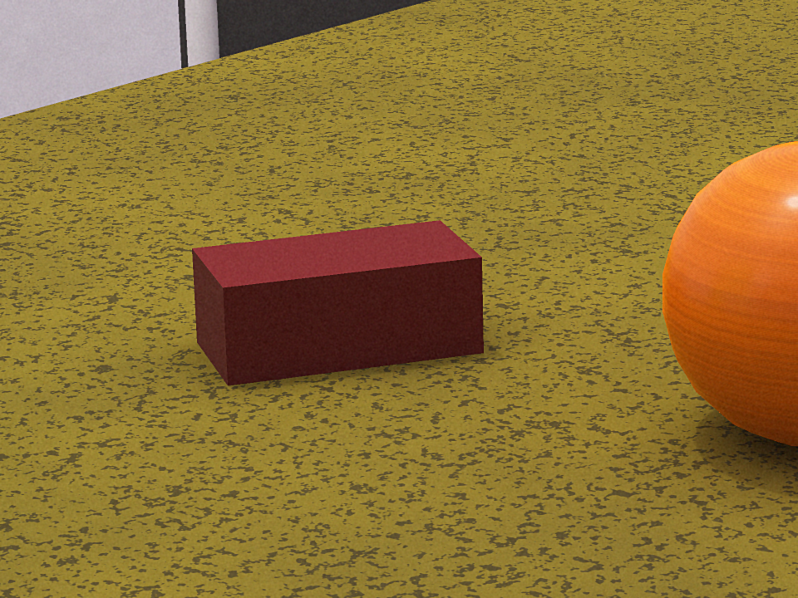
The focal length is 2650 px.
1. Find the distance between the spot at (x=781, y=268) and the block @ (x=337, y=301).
12.4 cm.
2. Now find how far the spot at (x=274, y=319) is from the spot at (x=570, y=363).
7.2 cm.
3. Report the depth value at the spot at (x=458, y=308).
63.6 cm.
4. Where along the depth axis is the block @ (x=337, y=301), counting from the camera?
62.6 cm.
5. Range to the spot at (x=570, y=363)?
63.3 cm.
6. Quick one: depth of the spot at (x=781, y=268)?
54.4 cm.
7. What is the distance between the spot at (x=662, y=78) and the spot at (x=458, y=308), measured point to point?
28.5 cm.
